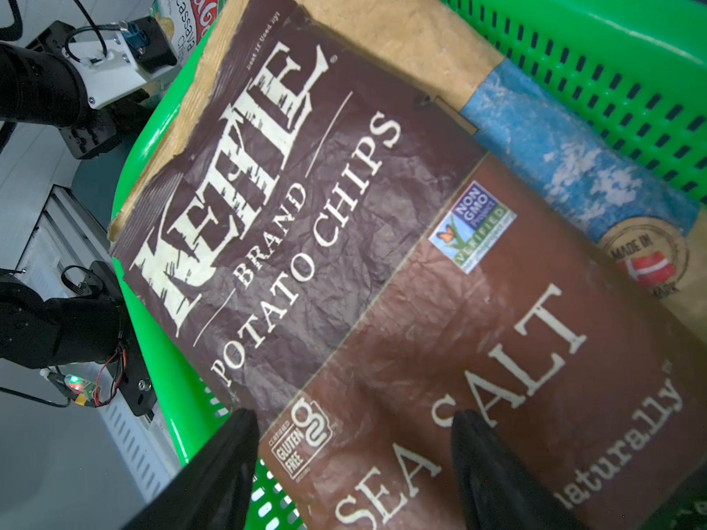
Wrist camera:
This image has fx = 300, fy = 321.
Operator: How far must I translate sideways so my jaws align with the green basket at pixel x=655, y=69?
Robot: Right: 4.3 inches.
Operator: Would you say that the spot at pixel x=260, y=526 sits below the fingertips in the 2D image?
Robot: Yes.
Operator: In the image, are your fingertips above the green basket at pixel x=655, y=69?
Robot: No.
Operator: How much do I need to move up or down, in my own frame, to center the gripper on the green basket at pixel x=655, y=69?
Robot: Up: 3.8 inches.
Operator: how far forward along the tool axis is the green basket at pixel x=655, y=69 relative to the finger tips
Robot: Approximately 2.4 inches.
